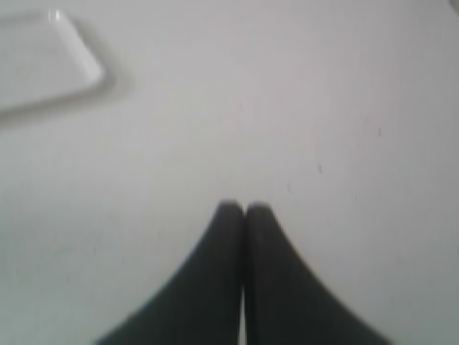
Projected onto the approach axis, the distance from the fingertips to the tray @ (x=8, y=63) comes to 362mm.
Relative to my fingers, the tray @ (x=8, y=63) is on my left.
